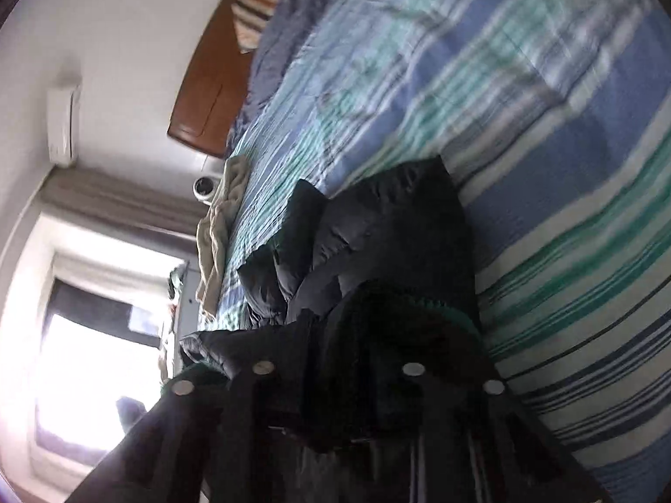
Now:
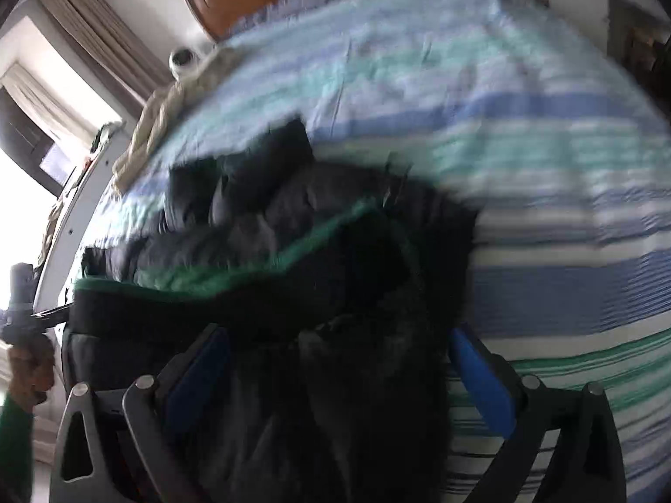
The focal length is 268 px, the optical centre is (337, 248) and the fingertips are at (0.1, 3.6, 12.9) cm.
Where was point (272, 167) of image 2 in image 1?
[303, 225]
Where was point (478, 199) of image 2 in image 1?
[446, 147]
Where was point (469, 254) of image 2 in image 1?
[458, 195]
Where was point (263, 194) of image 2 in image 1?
[307, 249]
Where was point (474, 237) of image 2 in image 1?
[454, 179]
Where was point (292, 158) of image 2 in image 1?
[313, 209]
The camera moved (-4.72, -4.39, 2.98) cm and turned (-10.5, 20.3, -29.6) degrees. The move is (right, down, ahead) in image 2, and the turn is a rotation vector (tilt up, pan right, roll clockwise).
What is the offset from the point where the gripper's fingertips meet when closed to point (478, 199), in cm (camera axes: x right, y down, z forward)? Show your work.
In image 1: (446, 147)
Lens distortion: large, but it has little effect on this depth
Without the rotation = (446, 147) rotated by (10.5, -20.3, 29.6) degrees = (398, 146)
Parallax in x = 398 − 478 = -80 px
Pixels from centre = 398 − 337 = 61 px
Depth = (focal length × move right − pixels from centre × move ahead) / parallax = (268 × (-4.72) − 61 × 2.98) / (-80) = (-1264.96 − 181.78) / (-80) = -1446.74 / (-80) = 18.1 cm
Right of the camera ≈ 10.7 cm
Down from the camera ≈ -3.7 cm
From the fingertips = (right, down, depth) − fingertips = (10.7, -3.7, 18.1) − (0.1, 3.6, 12.9) = (10.6, -7.3, 5.2) cm
Between the fingers? no
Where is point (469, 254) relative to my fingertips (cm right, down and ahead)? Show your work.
In image 1: (458, 195)
Lens distortion: small
Without the rotation = (458, 195) rotated by (10.5, -20.3, 29.6) degrees = (383, 192)
Parallax in x = 383 − 469 = -86 px
Pixels from centre = 383 − 337 = 46 px
Depth = (focal length × move right − pixels from centre × move ahead) / parallax = (268 × (-4.72) − 46 × 2.98) / (-86) = (-1264.96 − 137.08) / (-86) = -1402.04 / (-86) = 16.3 cm
Right of the camera ≈ 8.8 cm
Down from the camera ≈ 0.4 cm
From the fingertips = (right, down, depth) − fingertips = (8.8, 0.4, 16.3) − (0.1, 3.6, 12.9) = (8.7, -3.2, 3.4) cm
Between the fingers? no
